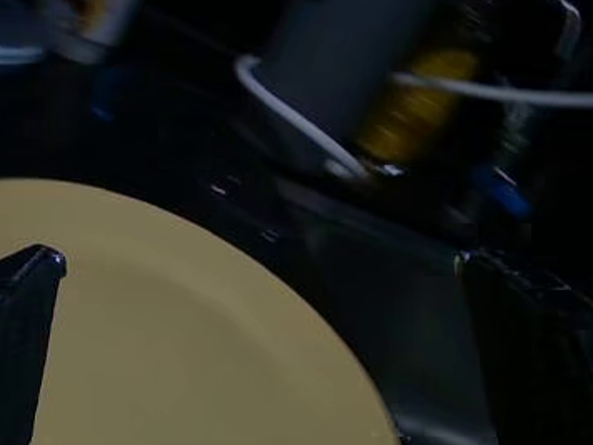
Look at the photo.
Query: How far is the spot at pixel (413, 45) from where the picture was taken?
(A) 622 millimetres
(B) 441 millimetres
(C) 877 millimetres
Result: A
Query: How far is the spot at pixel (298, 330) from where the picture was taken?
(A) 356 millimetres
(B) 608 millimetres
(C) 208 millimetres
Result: A
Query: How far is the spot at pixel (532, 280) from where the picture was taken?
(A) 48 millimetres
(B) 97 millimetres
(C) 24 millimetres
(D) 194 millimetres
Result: B
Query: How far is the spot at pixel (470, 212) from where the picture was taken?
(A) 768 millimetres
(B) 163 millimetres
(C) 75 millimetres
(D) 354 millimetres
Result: A
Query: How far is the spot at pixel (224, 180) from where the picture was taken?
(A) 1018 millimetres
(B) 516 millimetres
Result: B
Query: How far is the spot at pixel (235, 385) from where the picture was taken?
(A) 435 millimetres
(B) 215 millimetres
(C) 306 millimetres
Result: C
